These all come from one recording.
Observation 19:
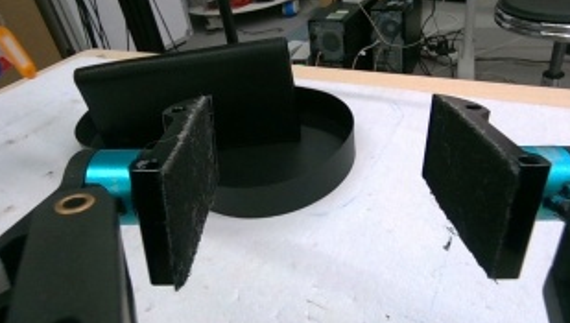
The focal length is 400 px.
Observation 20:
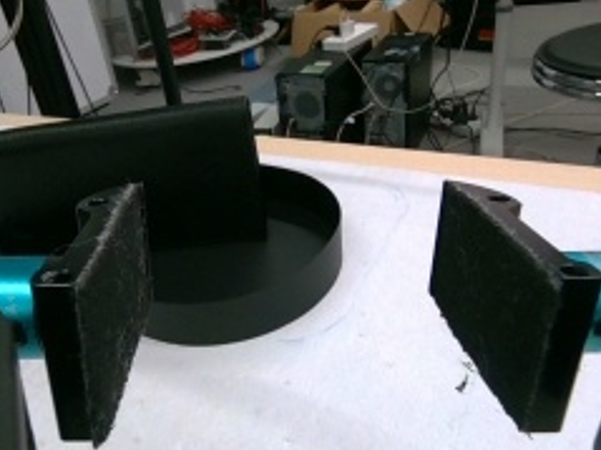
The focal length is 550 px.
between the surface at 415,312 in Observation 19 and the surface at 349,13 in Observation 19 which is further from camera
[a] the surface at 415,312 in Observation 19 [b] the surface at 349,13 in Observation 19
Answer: b
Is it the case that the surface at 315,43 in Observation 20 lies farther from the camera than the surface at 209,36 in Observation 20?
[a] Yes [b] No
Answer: b
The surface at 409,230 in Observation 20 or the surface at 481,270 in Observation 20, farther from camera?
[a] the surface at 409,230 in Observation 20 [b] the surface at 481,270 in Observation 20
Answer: a
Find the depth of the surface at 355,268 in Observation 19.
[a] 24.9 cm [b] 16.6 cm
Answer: a
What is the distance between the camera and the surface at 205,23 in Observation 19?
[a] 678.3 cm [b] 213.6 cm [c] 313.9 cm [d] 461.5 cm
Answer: c
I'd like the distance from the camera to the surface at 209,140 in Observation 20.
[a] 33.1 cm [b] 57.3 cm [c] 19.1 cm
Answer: a
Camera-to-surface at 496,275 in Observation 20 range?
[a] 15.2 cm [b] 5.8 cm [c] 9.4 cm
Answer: c
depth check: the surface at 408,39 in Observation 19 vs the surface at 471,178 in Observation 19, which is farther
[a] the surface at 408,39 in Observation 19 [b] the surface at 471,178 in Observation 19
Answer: a
